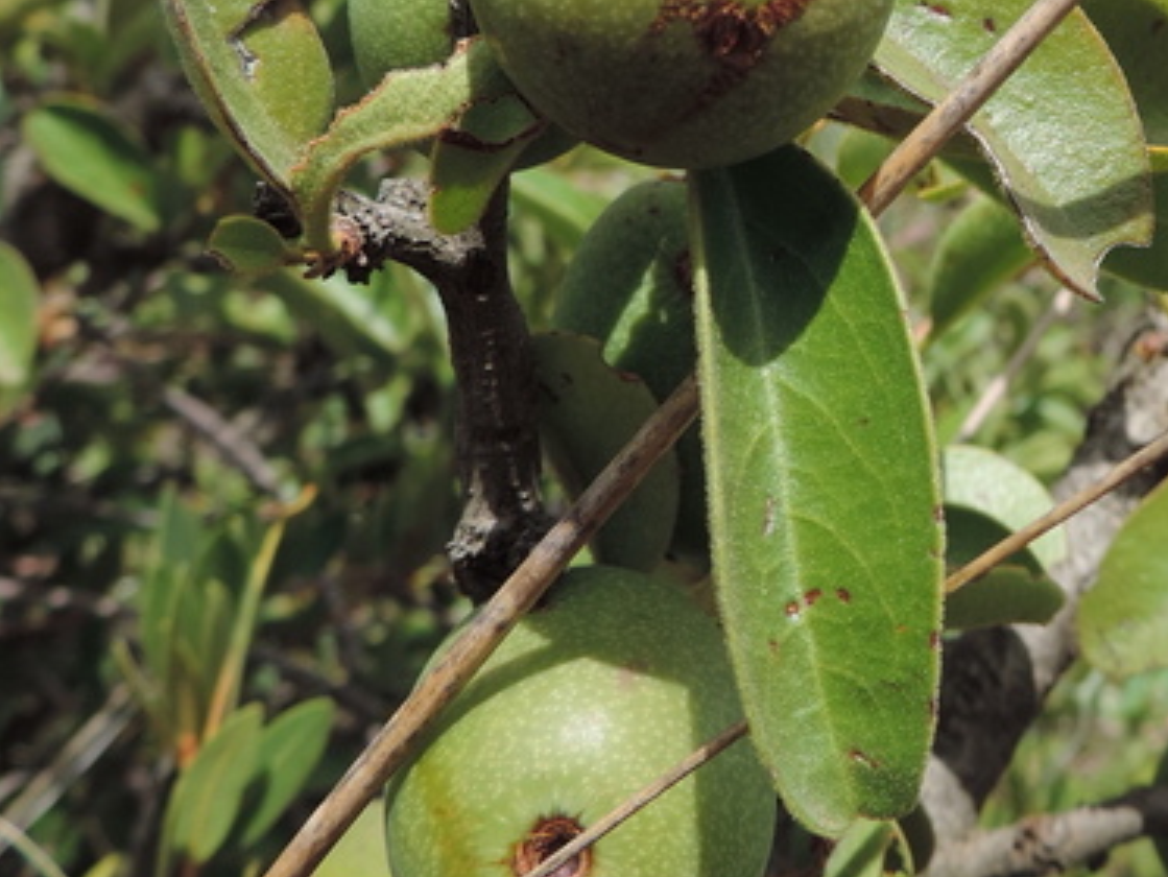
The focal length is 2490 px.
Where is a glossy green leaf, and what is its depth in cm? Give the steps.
Location: (818, 487)
Endpoints: (775, 155), (856, 812)
Size in pixels = √((856 - 775)² + (812 - 155)²) = 662 px
True size ≈ 4.2 cm
Distance from the camera = focal length × true size / size in pixels = 2490 × 4.2 / 662 = 15.8 cm
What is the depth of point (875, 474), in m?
0.16
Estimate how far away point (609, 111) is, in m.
0.15
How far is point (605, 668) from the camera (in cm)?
16.9
